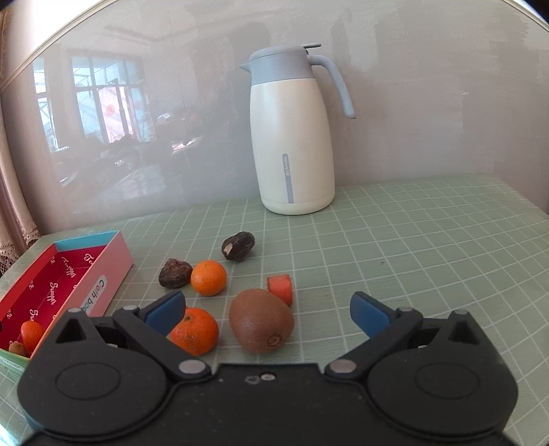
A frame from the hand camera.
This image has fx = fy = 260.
Is point x=338, y=144 nearer the camera than point x=219, y=303, or is it the reverse?
[A] point x=219, y=303 [B] point x=338, y=144

[A]

Is point x=425, y=376 nearer the camera than point x=128, y=54, or is it the reverse?
[A] point x=425, y=376 [B] point x=128, y=54

[A]

what depth is point x=194, y=124 at
[A] 716 mm [B] 1902 mm [C] 1167 mm [D] 440 mm

[D]

depth from camera for point x=426, y=145
[A] 213 mm [B] 430 mm

[B]

Depth estimate for point x=136, y=105, please.
[A] 791 mm [B] 418 mm [C] 1496 mm [D] 221 mm

[B]

